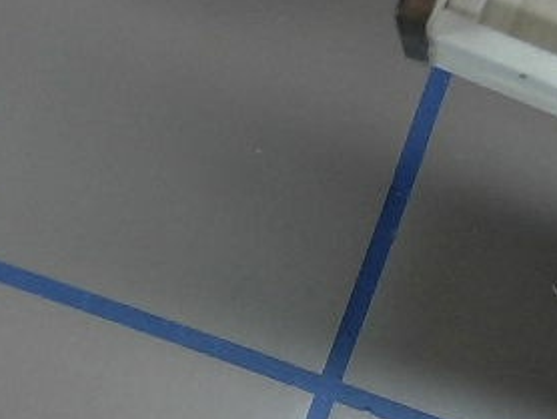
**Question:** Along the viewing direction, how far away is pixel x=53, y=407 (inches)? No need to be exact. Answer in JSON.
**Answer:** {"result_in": 18}

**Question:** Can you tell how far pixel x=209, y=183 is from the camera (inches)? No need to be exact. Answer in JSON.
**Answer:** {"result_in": 18}

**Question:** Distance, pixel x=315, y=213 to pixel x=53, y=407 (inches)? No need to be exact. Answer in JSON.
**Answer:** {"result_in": 6}

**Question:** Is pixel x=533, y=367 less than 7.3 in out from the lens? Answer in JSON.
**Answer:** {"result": false}

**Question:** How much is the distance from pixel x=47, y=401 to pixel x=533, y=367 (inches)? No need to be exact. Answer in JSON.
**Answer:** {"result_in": 9}

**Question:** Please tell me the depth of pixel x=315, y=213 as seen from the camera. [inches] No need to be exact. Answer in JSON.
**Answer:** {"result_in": 17}

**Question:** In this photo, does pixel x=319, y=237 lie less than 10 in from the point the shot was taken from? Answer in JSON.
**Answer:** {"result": false}

